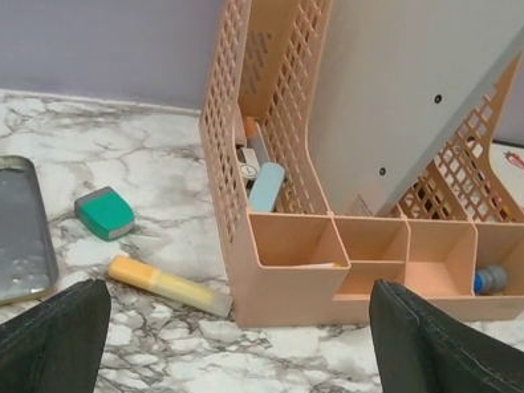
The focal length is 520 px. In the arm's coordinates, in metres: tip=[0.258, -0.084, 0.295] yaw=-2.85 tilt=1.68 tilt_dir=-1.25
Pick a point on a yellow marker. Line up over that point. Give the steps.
Yellow marker: pixel (129, 271)
Spot straight below the gripper: below the picture
Offset right in the picture ≈ -0.055 m
Offset up in the picture ≈ 0.224 m
Picture right, in the arm's axes = (cos(yaw), sin(yaw)) = (cos(-2.85), sin(-2.85)) = (-0.958, -0.287)
Picture up, in the arm's axes = (-sin(yaw), cos(yaw)) = (0.287, -0.958)
Move = offset right · picture right + offset up · picture up = -0.055 · (-0.958, -0.287) + 0.224 · (0.287, -0.958) = (0.117, -0.199) m
Target = tip + move = (0.258, -0.084) + (0.117, -0.199) = (0.375, -0.283) m
Distance to move = √(0.117² + (-0.199)²) = 0.231 m
Lined up before moving (within 0.02 m)? 0.231 ≥ 0.02, so no
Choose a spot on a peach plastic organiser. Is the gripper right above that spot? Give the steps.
Peach plastic organiser: pixel (279, 280)
Spot straight below the gripper: below the picture
Offset right in the picture ≈ 0.073 m
Offset up in the picture ≈ 0.195 m
Picture right, in the arm's axes = (cos(yaw), sin(yaw)) = (cos(-2.85), sin(-2.85)) = (-0.958, -0.287)
Picture up, in the arm's axes = (-sin(yaw), cos(yaw)) = (0.287, -0.958)
Move = offset right · picture right + offset up · picture up = 0.073 · (-0.958, -0.287) + 0.195 · (0.287, -0.958) = (-0.014, -0.208) m
Target = tip + move = (0.258, -0.084) + (-0.014, -0.208) = (0.244, -0.292) m
Distance to move = √((-0.014)² + (-0.208)²) = 0.208 m
Lined up (within 0.02 m)? 0.208 ≥ 0.02, so no
